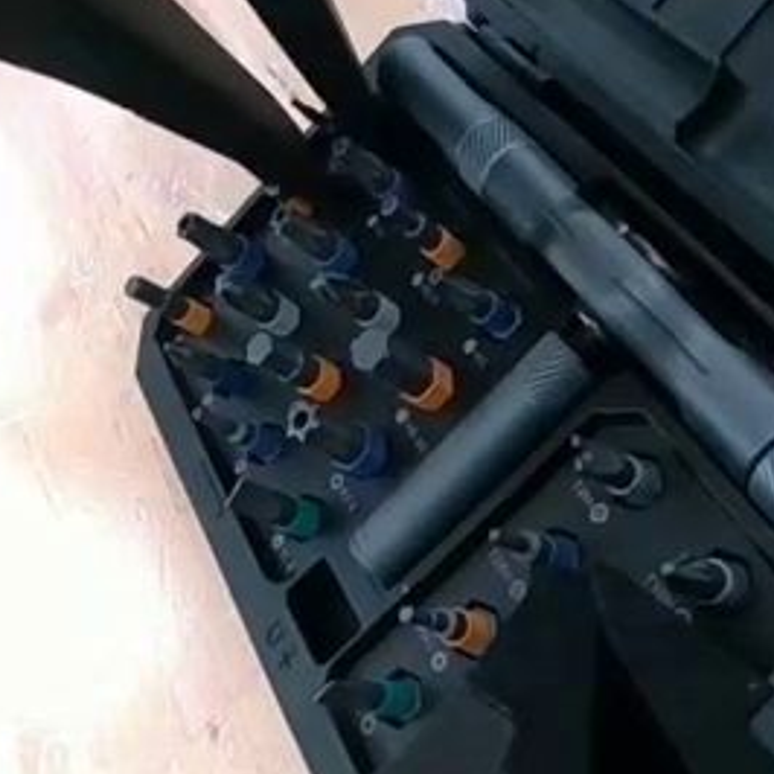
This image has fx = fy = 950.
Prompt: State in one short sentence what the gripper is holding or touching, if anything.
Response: The gripper seems to be touching or reaching for one of the bits near the upper edge of the case.

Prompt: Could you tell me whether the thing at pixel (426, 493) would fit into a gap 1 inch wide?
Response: Yes

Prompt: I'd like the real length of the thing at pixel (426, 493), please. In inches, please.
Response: About 1.8 inches

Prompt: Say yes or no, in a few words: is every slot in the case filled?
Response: No, one square slot is empty.

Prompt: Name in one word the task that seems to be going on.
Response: Picking

